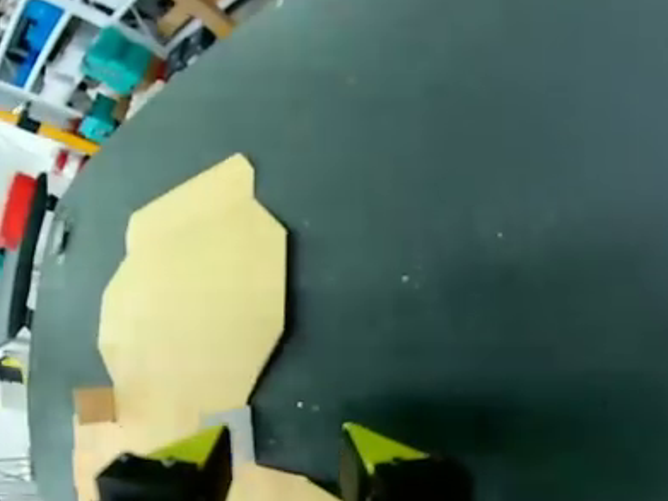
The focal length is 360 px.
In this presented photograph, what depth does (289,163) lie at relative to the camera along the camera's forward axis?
24.3 centimetres

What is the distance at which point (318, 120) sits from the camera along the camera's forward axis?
240 millimetres

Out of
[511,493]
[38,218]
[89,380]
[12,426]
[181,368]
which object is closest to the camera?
[511,493]

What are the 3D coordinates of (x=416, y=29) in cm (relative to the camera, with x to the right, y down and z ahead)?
(6.4, -15.8, 21.7)

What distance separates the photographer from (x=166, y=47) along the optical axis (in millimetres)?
2337

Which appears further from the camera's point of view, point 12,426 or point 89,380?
point 12,426

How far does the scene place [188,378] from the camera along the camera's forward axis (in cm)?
23.5

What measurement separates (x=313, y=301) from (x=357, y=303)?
28 millimetres

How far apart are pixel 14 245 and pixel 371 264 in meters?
1.530

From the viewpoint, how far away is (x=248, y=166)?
0.861 feet

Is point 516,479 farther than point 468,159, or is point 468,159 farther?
point 468,159

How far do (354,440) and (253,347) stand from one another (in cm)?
12.6

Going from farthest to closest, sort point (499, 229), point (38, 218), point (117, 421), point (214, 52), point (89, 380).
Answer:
point (38, 218) > point (214, 52) > point (89, 380) > point (117, 421) > point (499, 229)

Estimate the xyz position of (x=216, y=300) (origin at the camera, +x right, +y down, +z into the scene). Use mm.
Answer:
(-83, 34, 241)

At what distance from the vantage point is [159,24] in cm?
215.2

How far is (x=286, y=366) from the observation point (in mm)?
197

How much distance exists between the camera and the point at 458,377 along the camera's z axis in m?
0.147

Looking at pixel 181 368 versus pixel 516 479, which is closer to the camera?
pixel 516 479

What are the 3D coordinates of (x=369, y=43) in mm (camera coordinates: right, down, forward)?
(32, -156, 237)

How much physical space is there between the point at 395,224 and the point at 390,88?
96 mm

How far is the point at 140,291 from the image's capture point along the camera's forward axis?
30.3cm

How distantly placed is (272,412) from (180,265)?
0.151m

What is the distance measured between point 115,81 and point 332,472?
2.755 meters
